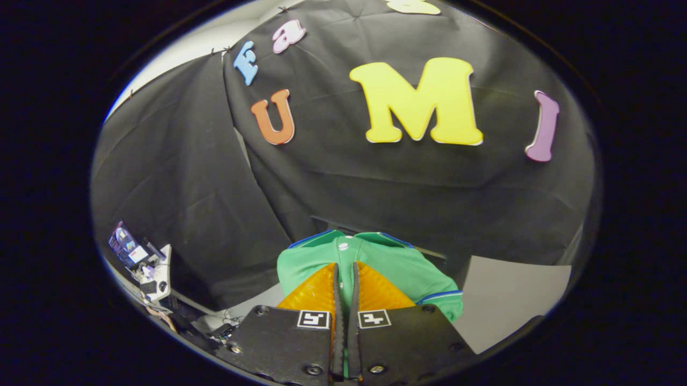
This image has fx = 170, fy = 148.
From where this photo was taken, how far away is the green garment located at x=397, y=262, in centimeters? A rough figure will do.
Around 14 cm

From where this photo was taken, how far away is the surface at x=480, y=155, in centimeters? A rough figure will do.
Around 41 cm

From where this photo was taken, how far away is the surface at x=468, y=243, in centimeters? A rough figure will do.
Around 62 cm

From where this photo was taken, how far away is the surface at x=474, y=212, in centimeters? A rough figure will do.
Around 53 cm

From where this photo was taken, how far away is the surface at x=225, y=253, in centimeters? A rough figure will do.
Around 100 cm

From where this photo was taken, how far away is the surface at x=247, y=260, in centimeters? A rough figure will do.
Around 113 cm

